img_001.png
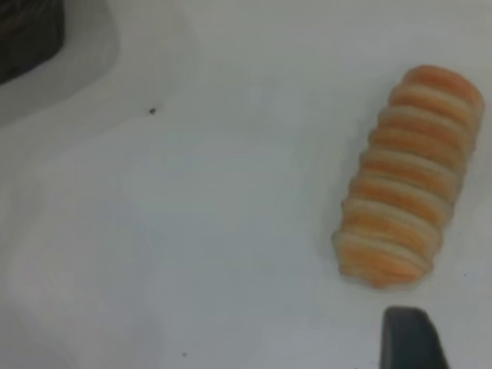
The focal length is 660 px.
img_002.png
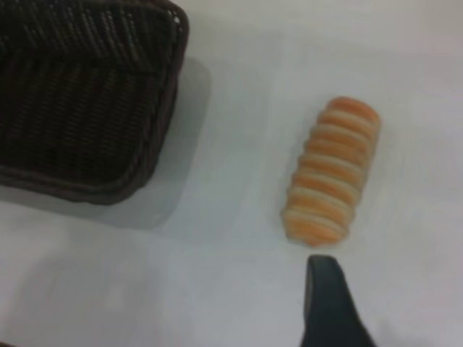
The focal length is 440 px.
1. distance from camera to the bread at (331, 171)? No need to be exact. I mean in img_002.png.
390 mm
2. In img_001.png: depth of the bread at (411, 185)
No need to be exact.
389 mm
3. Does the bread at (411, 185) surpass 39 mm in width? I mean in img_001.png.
Yep
